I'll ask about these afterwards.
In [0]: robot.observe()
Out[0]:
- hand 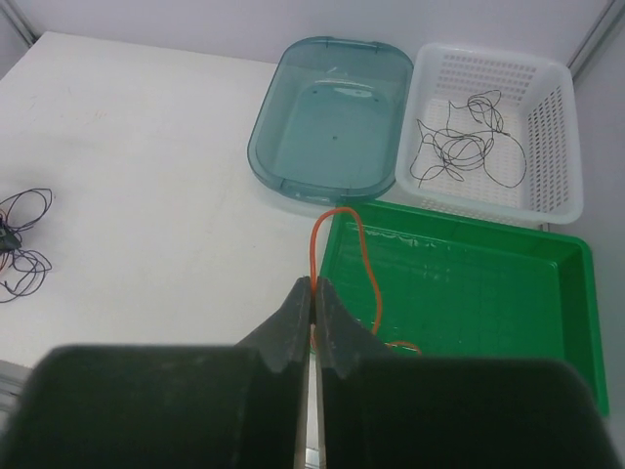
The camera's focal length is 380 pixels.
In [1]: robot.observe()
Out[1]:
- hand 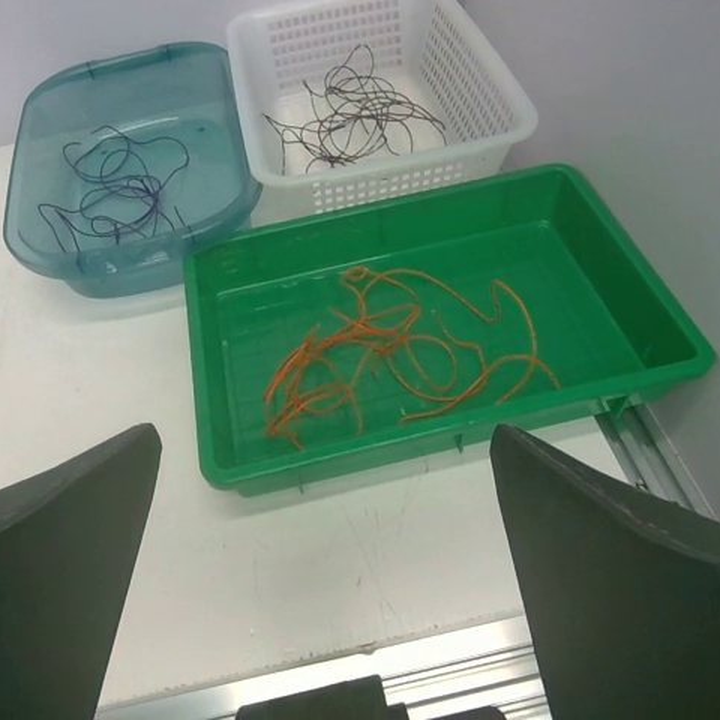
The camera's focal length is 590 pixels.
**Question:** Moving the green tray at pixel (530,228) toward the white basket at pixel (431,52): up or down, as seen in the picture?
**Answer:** Up

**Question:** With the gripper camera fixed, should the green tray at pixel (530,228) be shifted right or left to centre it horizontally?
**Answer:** Left

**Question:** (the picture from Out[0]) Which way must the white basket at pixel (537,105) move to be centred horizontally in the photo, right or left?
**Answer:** Left

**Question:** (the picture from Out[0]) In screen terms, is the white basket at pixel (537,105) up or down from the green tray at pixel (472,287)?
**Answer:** Up

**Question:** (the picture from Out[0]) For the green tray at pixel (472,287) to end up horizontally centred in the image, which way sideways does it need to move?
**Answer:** Left

